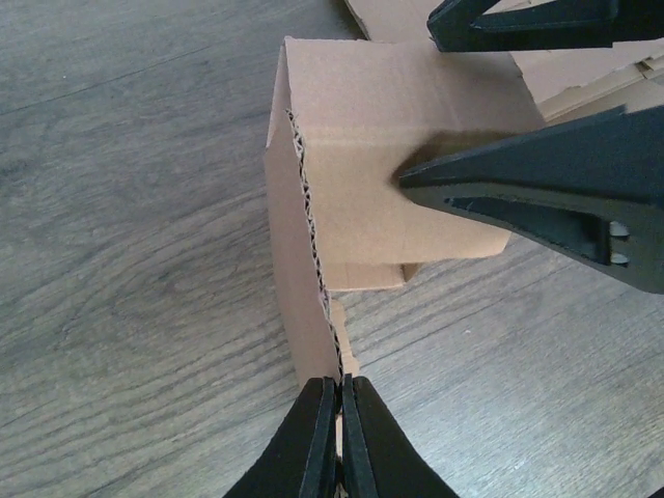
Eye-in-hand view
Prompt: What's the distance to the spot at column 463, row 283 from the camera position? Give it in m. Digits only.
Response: 0.328

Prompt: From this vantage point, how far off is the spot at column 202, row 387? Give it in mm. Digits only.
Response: 285

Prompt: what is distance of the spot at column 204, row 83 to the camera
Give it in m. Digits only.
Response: 0.345

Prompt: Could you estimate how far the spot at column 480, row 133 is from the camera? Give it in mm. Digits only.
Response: 134

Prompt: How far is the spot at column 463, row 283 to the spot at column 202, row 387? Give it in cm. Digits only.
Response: 21.3

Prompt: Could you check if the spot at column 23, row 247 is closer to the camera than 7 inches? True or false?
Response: False.

